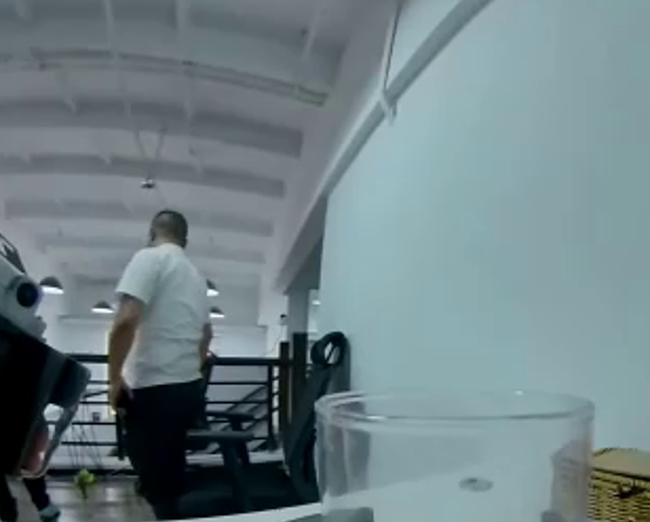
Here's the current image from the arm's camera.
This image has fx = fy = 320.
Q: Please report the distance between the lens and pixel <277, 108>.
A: Approximately 3.59 m.
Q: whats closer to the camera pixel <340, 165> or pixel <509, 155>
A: Pixel <509, 155>.
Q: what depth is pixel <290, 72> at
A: Approximately 2.81 m.
